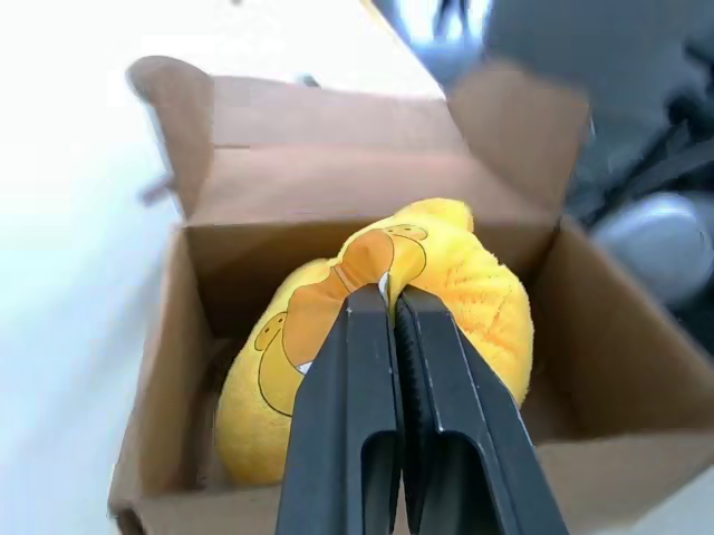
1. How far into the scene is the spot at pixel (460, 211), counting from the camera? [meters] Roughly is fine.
Depth: 0.15 m.
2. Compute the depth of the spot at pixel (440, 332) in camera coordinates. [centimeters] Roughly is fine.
The camera is 7 cm from the spot at pixel (440, 332).
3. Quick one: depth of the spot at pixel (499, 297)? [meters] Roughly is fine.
0.12 m, roughly.
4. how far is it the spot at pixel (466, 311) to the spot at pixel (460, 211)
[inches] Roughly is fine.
Estimated: 2 in.
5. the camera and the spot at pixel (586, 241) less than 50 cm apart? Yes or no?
Yes.
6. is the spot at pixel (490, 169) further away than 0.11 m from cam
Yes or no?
Yes.
